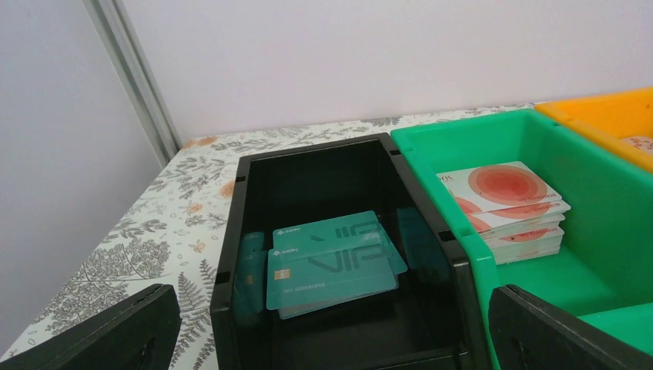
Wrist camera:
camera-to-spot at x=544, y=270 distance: 23.2 cm
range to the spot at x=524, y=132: 26.6 cm
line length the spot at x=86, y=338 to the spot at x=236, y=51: 44.3 cm
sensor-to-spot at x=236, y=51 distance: 44.7 cm
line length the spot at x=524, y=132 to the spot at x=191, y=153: 40.5 cm
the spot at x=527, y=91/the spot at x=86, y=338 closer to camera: the spot at x=86, y=338
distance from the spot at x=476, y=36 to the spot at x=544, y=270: 31.7 cm
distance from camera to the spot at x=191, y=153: 46.9 cm
